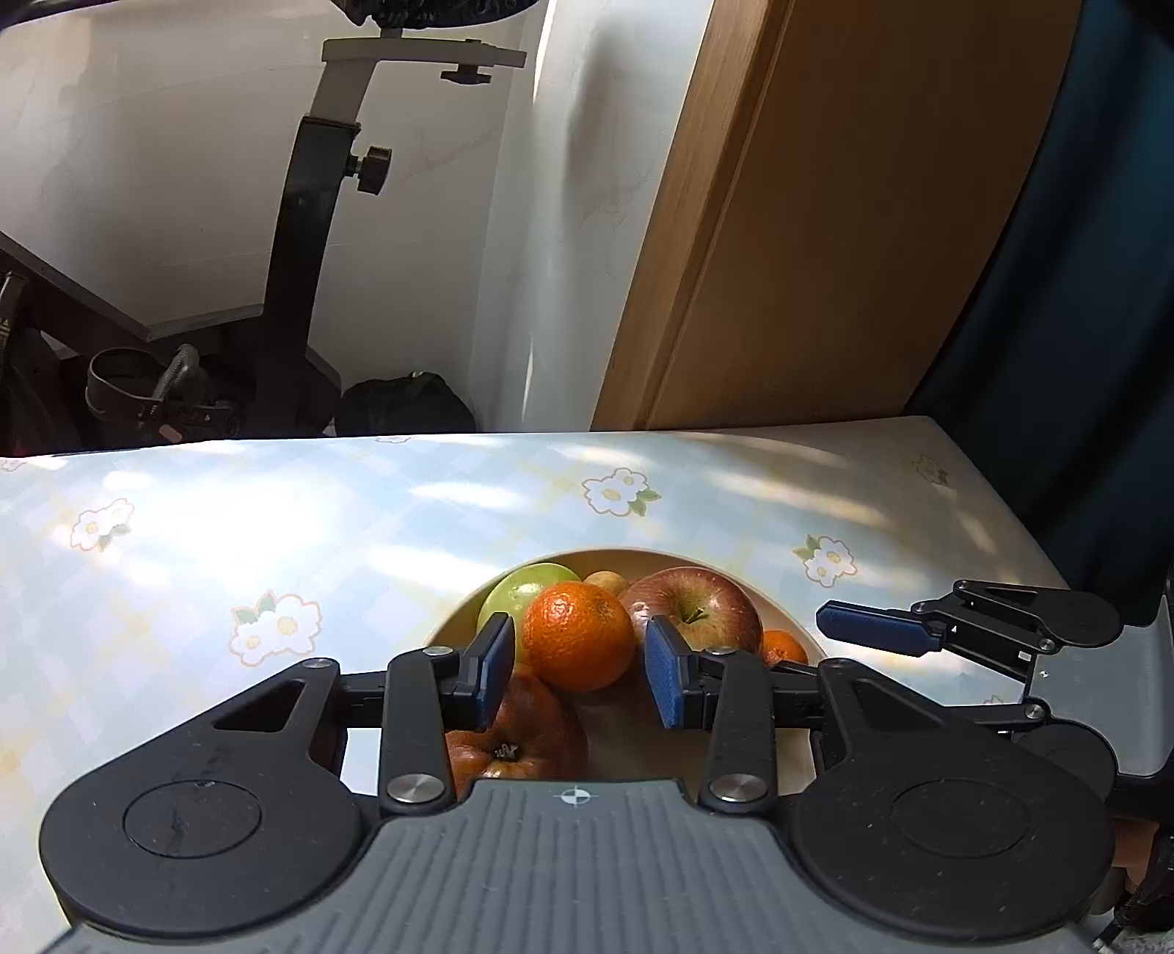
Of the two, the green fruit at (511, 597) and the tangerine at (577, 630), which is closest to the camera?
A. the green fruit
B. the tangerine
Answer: B.
